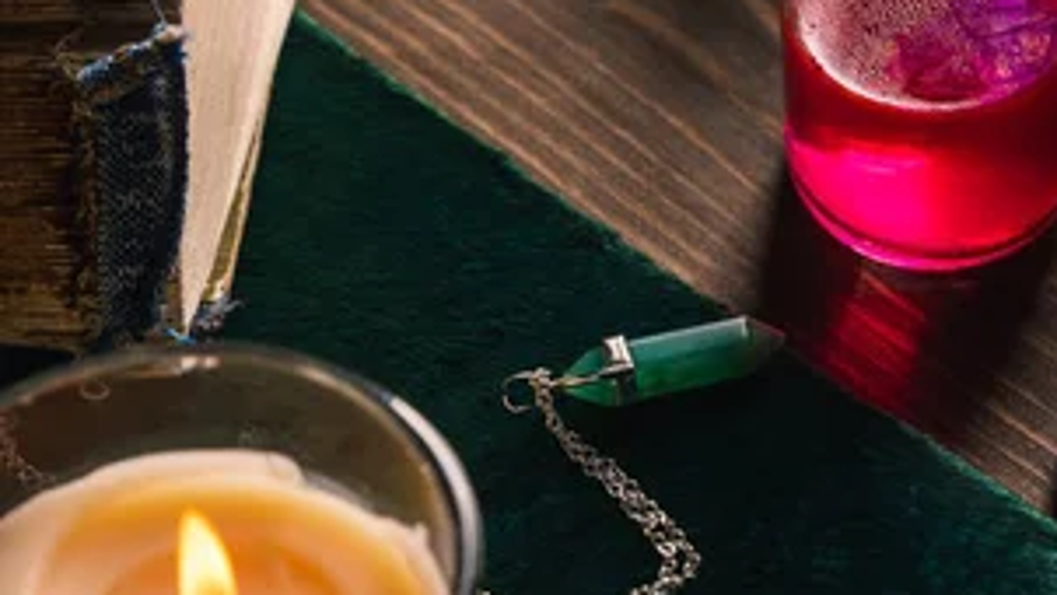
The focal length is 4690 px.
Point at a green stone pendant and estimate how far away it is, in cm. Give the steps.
Pixel: (666, 362)
Endpoints: (554, 386), (782, 337)
Size in pixels = √((782 − 554)² + (386 − 337)²) = 233 px
Physical size ≈ 3.6 cm
Depth = focal length × physical size / size in pixels = 4690 × 3.6 / 233 = 72.5 cm
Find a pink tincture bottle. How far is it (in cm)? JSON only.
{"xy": [939, 12], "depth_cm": 72.4}
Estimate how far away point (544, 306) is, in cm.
73.3
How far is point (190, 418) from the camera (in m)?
0.642
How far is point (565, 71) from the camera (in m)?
0.779
